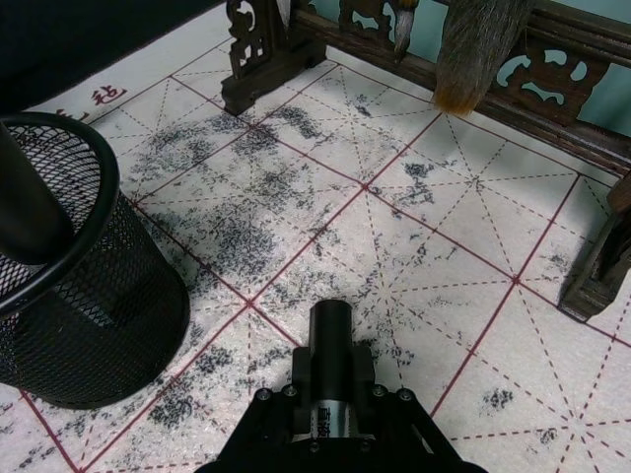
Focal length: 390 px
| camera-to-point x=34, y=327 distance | 0.113m |
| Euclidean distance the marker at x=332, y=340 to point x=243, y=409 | 0.051m |
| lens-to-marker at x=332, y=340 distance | 0.161m |
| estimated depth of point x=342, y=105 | 0.280m |
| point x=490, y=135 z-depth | 0.261m |
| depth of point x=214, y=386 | 0.174m |
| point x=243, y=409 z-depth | 0.168m |
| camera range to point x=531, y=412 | 0.164m |
